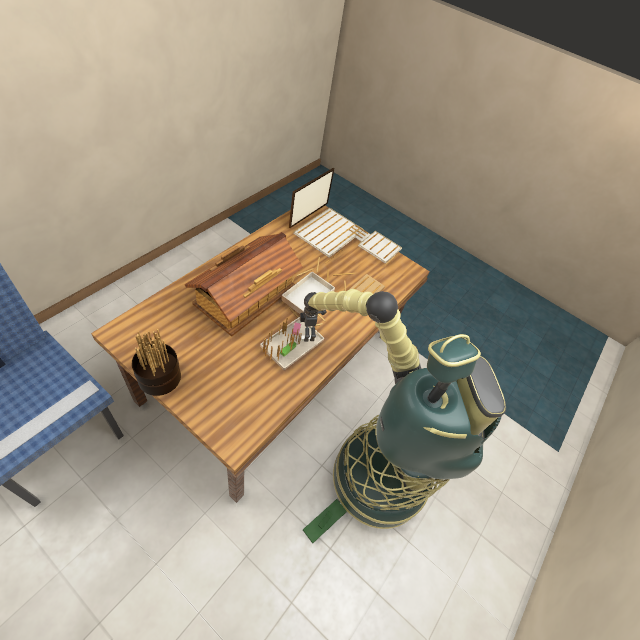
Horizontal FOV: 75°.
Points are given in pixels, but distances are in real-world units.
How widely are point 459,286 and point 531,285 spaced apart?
687 millimetres

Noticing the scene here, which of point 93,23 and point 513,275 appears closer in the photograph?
point 93,23

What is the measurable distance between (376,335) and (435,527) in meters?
1.376

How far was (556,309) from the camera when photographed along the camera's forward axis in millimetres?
3722

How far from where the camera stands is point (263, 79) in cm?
321.3

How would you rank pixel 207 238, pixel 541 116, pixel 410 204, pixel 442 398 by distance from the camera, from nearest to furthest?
1. pixel 442 398
2. pixel 541 116
3. pixel 207 238
4. pixel 410 204

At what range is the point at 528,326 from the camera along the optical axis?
3.545 metres

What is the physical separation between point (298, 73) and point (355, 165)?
42.57 inches

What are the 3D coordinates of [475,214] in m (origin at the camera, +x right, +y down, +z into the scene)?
(1.395, -0.946, 3.759)

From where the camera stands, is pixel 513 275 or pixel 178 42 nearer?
pixel 178 42

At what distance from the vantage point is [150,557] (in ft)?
7.070

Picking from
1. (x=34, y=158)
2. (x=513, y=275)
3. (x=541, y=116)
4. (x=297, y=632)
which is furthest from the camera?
(x=513, y=275)

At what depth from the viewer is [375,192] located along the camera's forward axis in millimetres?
4324

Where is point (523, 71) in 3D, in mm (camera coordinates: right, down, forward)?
(1421, -1736, 2927)

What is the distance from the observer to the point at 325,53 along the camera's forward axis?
3599 millimetres

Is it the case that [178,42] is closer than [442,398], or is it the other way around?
[442,398]

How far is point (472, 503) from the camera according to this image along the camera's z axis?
2567mm

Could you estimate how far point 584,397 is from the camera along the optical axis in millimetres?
3182

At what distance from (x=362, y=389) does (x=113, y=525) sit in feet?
5.508

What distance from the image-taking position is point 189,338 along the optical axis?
2.122 m

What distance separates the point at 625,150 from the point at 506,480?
233.4 centimetres

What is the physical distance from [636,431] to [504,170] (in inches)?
83.14

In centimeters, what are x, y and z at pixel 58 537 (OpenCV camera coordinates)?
(-134.1, 111.6, 214.9)
